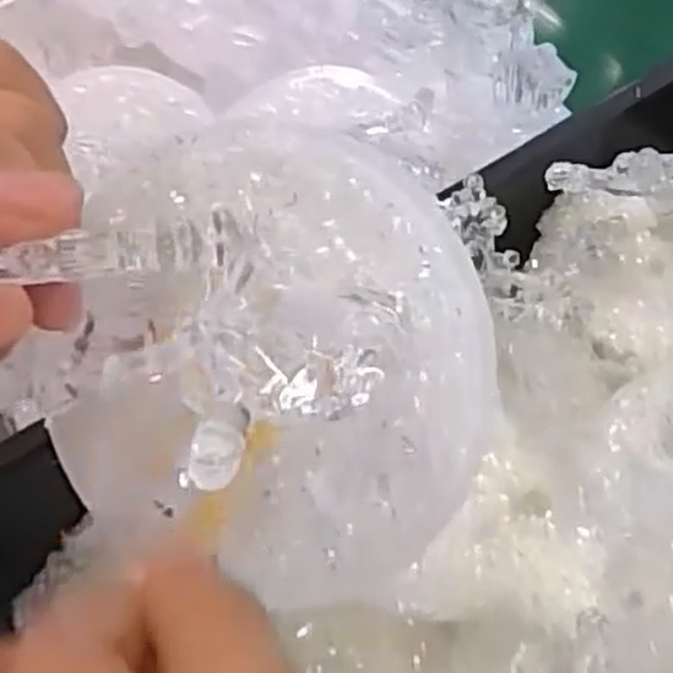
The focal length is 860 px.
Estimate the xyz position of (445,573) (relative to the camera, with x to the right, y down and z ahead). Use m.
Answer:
(0.042, 0.084, 0.324)

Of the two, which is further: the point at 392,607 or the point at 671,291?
the point at 671,291

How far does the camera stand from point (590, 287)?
374mm

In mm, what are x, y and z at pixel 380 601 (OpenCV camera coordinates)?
(19, 92, 325)

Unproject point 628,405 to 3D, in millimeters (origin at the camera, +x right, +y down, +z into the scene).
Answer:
(107, 25, 306)

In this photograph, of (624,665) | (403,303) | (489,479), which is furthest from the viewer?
(489,479)

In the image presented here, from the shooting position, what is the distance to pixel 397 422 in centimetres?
22.6

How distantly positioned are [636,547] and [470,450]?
11.8cm

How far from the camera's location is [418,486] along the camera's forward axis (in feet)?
0.746

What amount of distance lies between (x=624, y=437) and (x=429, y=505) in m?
0.109

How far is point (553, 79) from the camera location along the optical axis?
0.427 metres

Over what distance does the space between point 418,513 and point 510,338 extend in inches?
7.62

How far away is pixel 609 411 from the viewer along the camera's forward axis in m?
0.309

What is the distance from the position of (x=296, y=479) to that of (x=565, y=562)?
0.412ft

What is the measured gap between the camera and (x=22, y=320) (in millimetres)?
174

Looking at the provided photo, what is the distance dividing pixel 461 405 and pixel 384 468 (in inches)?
1.02

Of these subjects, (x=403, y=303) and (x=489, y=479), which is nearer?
(x=403, y=303)

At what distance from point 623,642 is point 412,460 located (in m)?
0.135

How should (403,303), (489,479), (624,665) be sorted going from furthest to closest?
(489,479)
(624,665)
(403,303)

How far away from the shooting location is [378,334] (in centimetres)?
22.4

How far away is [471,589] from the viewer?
318 mm

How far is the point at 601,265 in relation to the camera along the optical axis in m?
0.374
